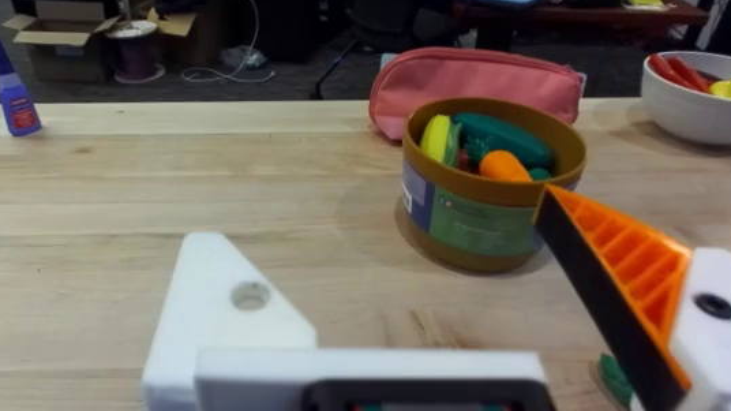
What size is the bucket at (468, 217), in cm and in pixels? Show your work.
True size: about 12.6 cm
Edge pixels: (403, 185), (574, 185)
Size in the image = 574 - 403 = 171 px
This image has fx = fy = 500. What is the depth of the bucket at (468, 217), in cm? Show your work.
Distance = focal length * true size / size in the image = 500 * 12.6 / 171 = 36.8 cm
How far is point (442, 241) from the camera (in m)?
0.394
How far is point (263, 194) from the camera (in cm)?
49.6
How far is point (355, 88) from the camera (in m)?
2.962
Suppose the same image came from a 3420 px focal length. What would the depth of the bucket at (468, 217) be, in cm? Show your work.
Distance = focal length * true size / size in the image = 3420 * 12.6 / 171 = 252.0 cm
